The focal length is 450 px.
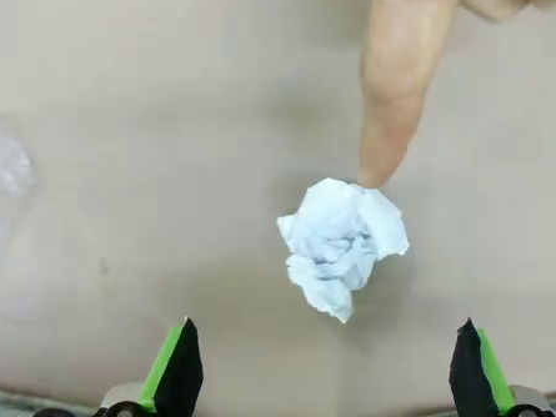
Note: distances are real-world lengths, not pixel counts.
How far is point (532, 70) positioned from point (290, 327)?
0.192 m

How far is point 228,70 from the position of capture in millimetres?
225

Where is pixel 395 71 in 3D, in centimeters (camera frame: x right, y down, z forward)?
(2.9, -3.5, 10.9)

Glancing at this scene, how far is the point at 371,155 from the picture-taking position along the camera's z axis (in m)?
0.145

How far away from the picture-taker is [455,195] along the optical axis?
22.1 cm

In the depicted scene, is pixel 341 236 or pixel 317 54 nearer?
pixel 341 236

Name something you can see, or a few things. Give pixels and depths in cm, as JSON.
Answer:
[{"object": "desk", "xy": [148, 167], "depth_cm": 23.0}]

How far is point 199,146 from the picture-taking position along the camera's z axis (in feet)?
0.748

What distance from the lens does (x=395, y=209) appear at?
0.203 m

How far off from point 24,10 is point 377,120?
23.3cm

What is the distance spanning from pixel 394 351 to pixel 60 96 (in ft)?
0.756

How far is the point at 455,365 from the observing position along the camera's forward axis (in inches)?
5.08

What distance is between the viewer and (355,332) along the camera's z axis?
22.7 centimetres

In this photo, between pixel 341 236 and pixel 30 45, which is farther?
pixel 30 45

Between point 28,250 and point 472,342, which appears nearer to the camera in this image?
point 472,342

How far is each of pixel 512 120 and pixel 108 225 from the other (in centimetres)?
22.3

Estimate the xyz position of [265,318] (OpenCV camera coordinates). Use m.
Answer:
(-0.007, 0.057, 0.230)

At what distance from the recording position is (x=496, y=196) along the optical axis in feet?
0.719
